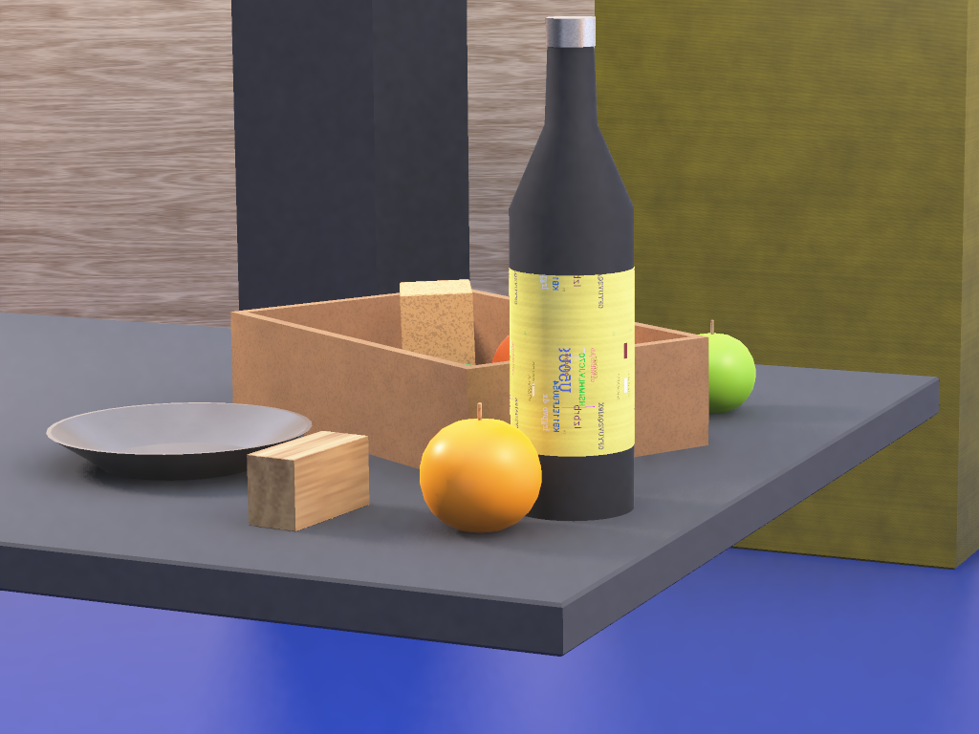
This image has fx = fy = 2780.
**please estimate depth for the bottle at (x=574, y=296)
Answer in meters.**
1.7

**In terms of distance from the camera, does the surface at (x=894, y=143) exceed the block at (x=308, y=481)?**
yes

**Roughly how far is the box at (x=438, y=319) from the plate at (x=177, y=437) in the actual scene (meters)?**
0.2

